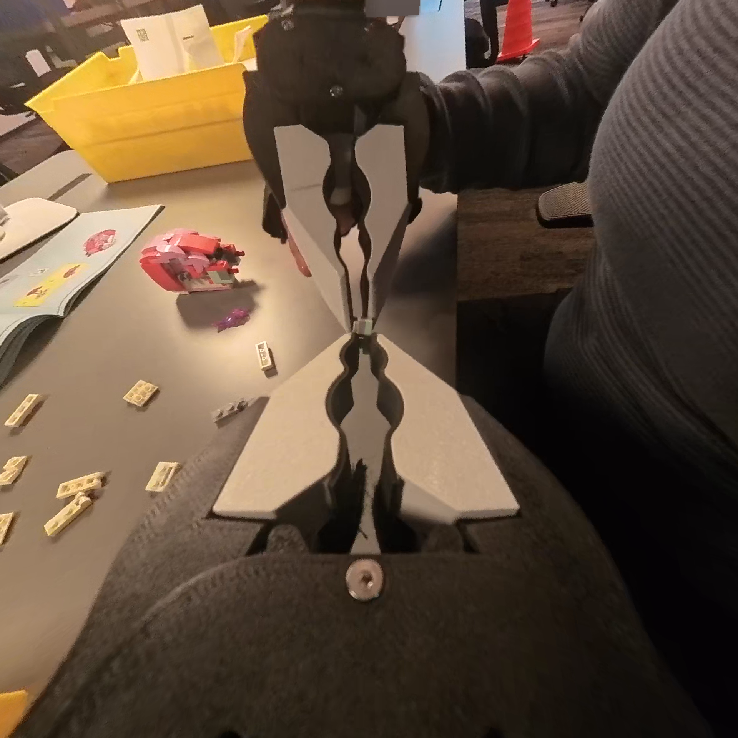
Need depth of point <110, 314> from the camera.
Maybe 0.275 m.
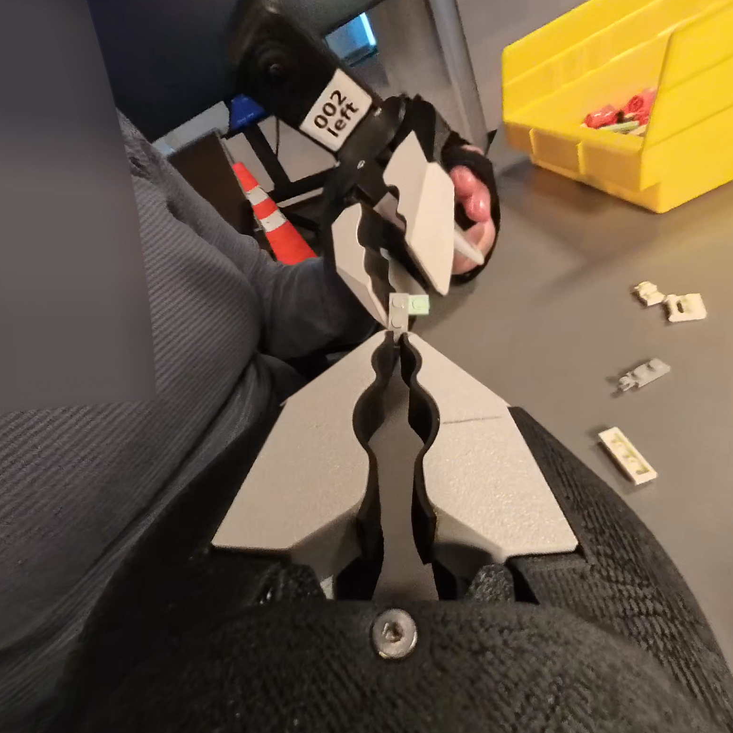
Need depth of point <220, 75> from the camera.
Maybe 1.489 m.
